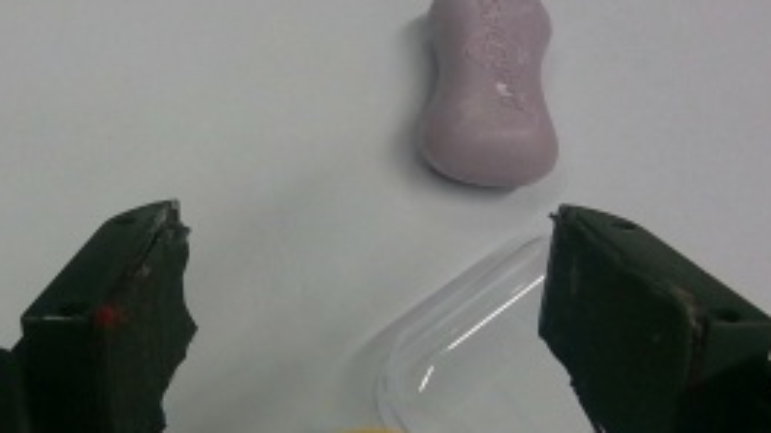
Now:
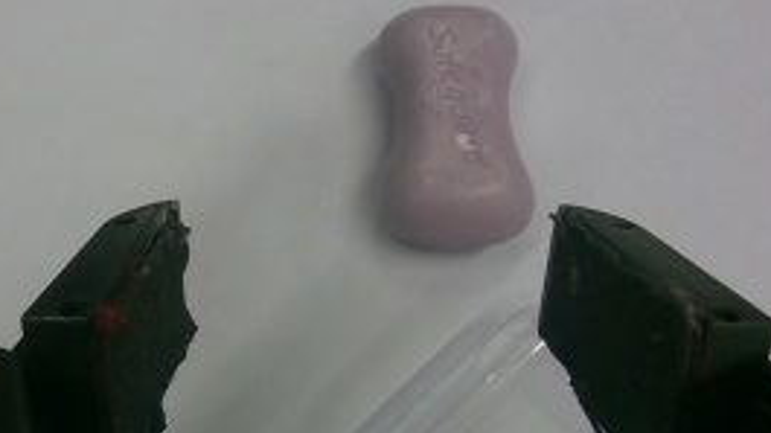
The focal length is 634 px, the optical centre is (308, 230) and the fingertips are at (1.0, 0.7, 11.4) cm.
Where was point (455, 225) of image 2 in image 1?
[489, 158]
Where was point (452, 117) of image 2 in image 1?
[493, 69]
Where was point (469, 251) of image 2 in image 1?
[498, 189]
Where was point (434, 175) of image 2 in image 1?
[475, 112]
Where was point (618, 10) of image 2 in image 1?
[638, 17]
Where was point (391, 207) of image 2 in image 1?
[431, 138]
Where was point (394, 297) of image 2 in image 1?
[424, 223]
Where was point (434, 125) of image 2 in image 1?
[477, 72]
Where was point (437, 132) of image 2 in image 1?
[480, 78]
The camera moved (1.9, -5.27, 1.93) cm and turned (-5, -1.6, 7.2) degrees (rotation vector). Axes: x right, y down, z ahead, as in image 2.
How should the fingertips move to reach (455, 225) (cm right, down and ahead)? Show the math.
Match in image 1: (489, 158)
Lens distortion: small
Without the rotation = (489, 158) rotated by (5, 1.6, -7.2) degrees = (497, 77)
Shift in y = 77 - 225 = -148 px
Pixels from centre = 77 - 230 = -153 px
Depth = (focal length · move down - pixels from centre · move ahead) / shift = (634 · (-5.27) - (-153) · 1.93) / (-148) = (-3341.18 - (-295.29)) / (-148) = -3045.89 / (-148) = 20.6 cm
Right of the camera = (x - centre x) · depth / focal length = (455 - 308) · 20.6 / 634 = 4.8 cm
Down from the camera = (y - centre y) · depth / focal length = (225 - 230) · 20.6 / 634 = -0.2 cm
Offset = (right, down, depth) - fingertips = (4.8, -0.2, 20.6) - (1.0, 0.7, 11.4) = (3.8, -0.9, 9.2) cm
Between the fingers? no
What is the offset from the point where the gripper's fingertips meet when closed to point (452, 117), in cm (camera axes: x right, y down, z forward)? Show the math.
Match in image 1: (493, 69)
Lens distortion: small
Without the rotation = (493, 69) rotated by (5, 1.6, -7.2) degrees = (492, -17)
Shift in y = -17 - 117 = -134 px
Pixels from centre = -17 - 230 = -247 px
Depth = (focal length · move down - pixels from centre · move ahead) / shift = (634 · (-5.27) - (-247) · 1.93) / (-134) = (-3341.18 - (-476.71)) / (-134) = -2864.47 / (-134) = 21.4 cm
Right of the camera = (x - centre x) · depth / focal length = (452 - 308) · 21.4 / 634 = 4.9 cm
Down from the camera = (y - centre y) · depth / focal length = (117 - 230) · 21.4 / 634 = -3.8 cm
Offset = (right, down, depth) - fingertips = (4.9, -3.8, 21.4) - (1.0, 0.7, 11.4) = (3.9, -4.5, 10.0) cm
Between the fingers? no
